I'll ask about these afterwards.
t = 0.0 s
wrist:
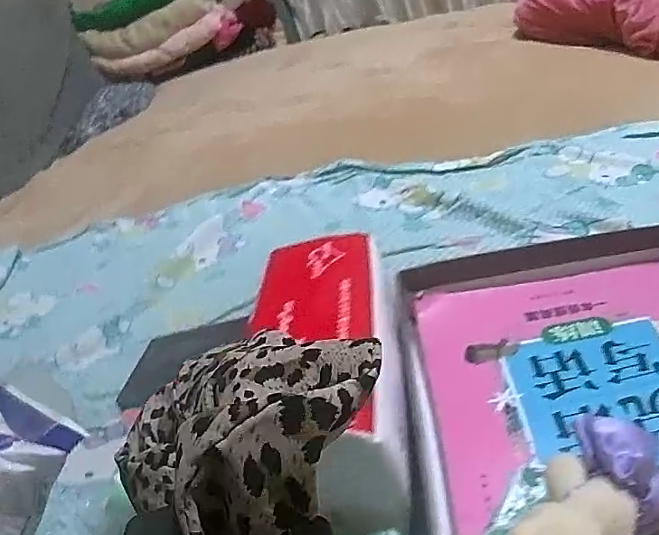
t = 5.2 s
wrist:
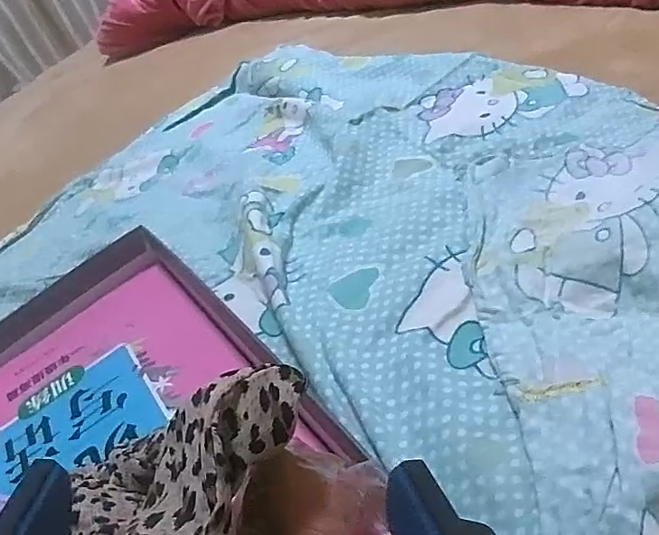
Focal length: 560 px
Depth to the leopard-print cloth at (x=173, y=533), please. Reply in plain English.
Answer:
From where the picture was taken, the leopard-print cloth at (x=173, y=533) is about 12.2 cm away.
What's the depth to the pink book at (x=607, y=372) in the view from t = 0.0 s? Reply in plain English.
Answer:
The camera sees the pink book at (x=607, y=372) in the view from t = 0.0 s at a depth of 30.0 cm.
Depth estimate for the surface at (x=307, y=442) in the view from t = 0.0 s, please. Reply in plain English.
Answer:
The distance from the camera to the surface at (x=307, y=442) in the view from t = 0.0 s comes out to 8.1 cm.
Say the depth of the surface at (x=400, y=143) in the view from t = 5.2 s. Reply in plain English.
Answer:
The distance from the camera to the surface at (x=400, y=143) in the view from t = 5.2 s is 36.7 cm.
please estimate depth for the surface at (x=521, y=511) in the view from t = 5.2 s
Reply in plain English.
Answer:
Relative to the camera, the surface at (x=521, y=511) in the view from t = 5.2 s sits at a depth of 16.9 cm.
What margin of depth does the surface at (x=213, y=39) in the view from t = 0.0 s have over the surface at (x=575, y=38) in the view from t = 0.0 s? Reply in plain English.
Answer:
The depth of the surface at (x=213, y=39) in the view from t = 0.0 s exceeds that of the surface at (x=575, y=38) in the view from t = 0.0 s by 81.2 cm.
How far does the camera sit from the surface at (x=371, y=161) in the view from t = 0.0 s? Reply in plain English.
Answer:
From the lens, the surface at (x=371, y=161) in the view from t = 0.0 s is about 67.2 cm away.
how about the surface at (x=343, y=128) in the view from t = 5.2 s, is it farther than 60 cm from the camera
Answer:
no
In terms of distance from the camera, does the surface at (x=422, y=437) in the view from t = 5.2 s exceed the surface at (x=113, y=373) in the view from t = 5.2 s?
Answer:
no
